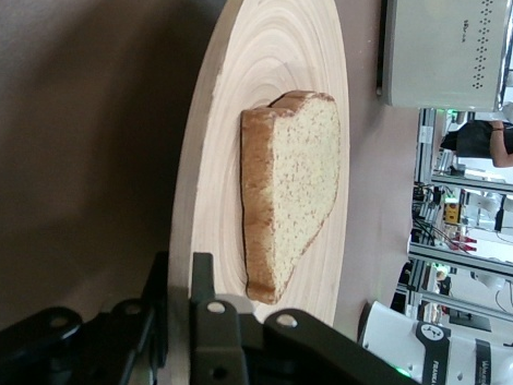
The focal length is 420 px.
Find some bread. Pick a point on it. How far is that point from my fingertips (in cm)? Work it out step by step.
Where the fingertips would meet: at (183, 293), depth ≈ 16.4 cm
Bread: at (289, 139), depth ≈ 23.7 cm
Forward = object depth - fingertip depth = 23.7 - 16.4 = 7.3 cm
Right of the fingertips ≈ 5.5 cm
Down from the fingertips ≈ -5.9 cm
Distance = √(forward² + right² + down²) = √(7.3² + 5.5² + (-5.9)²) = 10.9 cm
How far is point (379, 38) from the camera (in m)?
0.699
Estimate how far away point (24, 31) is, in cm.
15.4
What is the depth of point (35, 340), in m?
0.102
